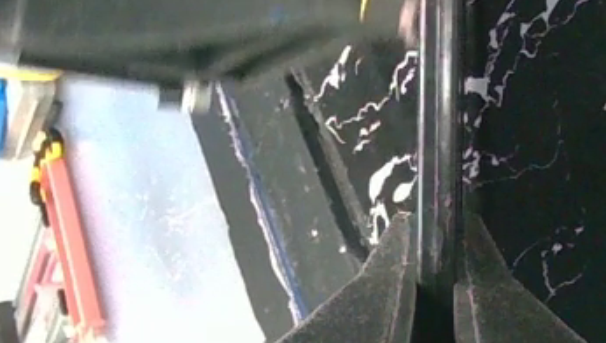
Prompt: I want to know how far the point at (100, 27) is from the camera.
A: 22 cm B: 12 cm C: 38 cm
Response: A

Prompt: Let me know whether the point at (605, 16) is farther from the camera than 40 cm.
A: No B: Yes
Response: A

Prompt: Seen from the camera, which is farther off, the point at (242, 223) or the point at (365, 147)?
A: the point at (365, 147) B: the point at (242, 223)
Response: B

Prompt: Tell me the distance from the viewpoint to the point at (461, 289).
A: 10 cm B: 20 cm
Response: A

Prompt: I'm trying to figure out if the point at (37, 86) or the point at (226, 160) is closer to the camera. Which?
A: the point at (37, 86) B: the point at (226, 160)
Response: B

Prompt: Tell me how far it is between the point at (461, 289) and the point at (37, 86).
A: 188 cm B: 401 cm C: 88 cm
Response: C

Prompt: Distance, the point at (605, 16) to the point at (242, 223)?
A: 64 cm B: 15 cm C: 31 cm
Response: C

